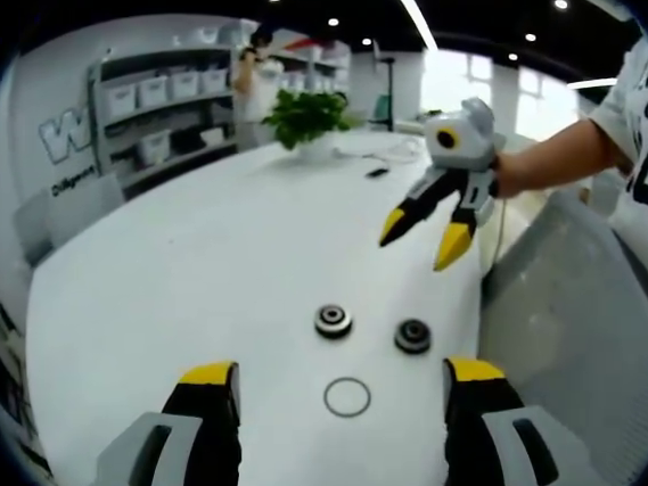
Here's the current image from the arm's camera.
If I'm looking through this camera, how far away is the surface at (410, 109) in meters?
Approx. 4.194 m

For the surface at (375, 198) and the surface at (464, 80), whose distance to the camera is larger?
The surface at (464, 80)

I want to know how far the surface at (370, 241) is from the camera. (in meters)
Approx. 0.425 m

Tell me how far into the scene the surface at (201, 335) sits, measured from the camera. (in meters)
Approx. 0.261 m

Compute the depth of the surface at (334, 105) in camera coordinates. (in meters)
Approx. 0.791 m

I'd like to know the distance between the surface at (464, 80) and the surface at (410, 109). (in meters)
Approx. 1.377 m

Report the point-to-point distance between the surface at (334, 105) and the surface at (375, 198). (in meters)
Approx. 0.452 m

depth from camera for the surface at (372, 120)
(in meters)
Approx. 1.954 m

